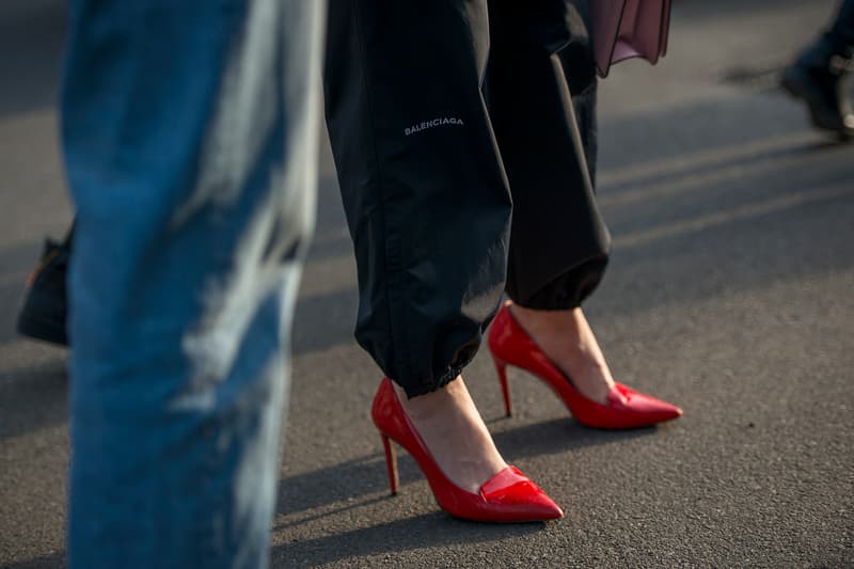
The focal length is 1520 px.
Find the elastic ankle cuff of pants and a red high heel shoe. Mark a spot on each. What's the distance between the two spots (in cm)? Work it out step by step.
Elastic ankle cuff of pants: at (567, 287), depth ≈ 172.2 cm
Red high heel shoe: at (449, 495), depth ≈ 160.9 cm
Offset in the image plane ≈ 25.8 cm
Depth offset = 172.2 − 160.9 = 11.3 cm
Straight-line distance = √(offset in the image plane² + depth offset²) = √(25.8² + 11.3²) = 28.2 cm
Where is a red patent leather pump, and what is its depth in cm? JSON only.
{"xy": [576, 402], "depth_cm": 177.9}
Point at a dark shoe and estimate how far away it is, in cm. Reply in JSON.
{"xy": [47, 296], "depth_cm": 195.2}
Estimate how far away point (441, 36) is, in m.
1.494
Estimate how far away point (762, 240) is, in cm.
237.4
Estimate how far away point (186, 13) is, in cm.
113.8
